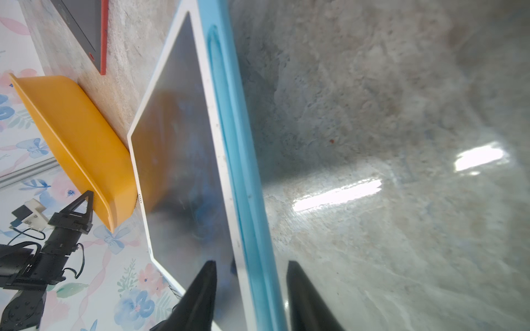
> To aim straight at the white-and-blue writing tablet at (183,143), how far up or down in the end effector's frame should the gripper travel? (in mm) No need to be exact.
up: 46
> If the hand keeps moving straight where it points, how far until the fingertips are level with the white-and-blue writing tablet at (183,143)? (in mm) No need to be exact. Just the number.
51
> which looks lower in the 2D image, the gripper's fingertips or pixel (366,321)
pixel (366,321)
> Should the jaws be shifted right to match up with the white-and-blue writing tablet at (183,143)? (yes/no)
no
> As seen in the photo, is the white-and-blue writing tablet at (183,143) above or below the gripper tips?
above
